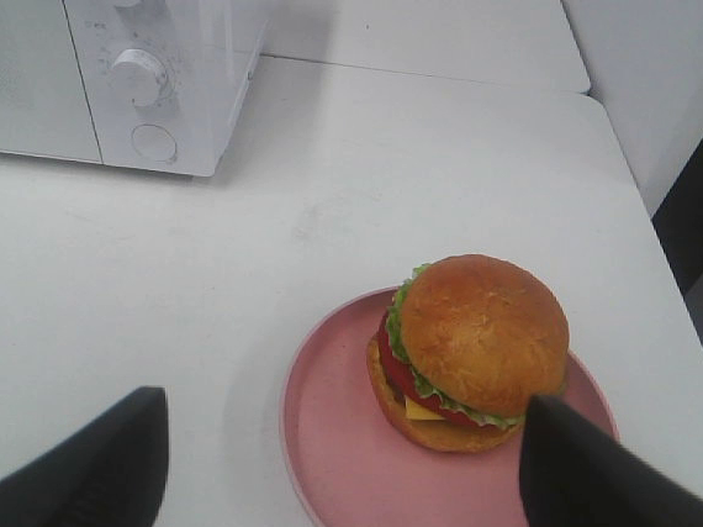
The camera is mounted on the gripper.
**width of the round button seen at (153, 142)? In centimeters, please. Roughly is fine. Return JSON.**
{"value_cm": 3}

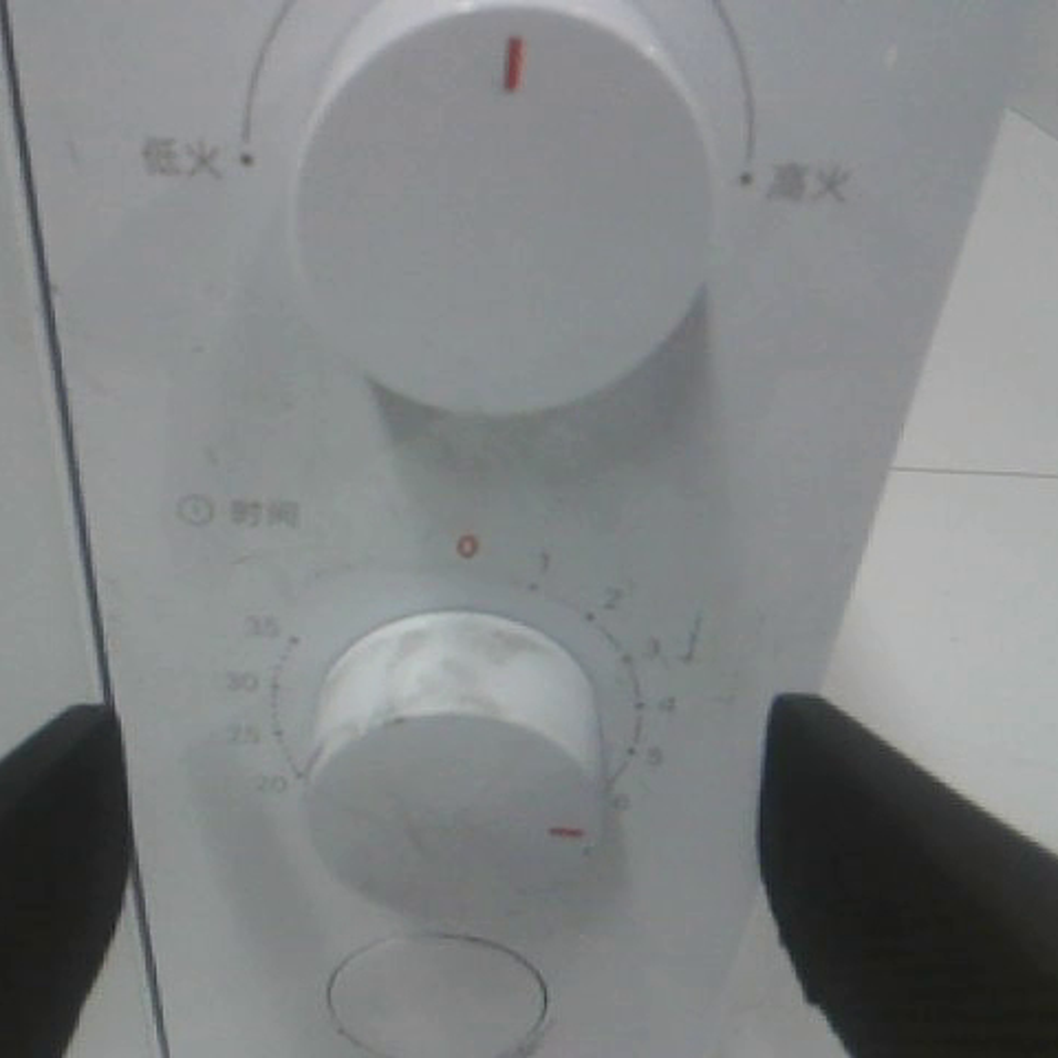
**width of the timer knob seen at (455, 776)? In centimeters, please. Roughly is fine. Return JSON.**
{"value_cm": 3}

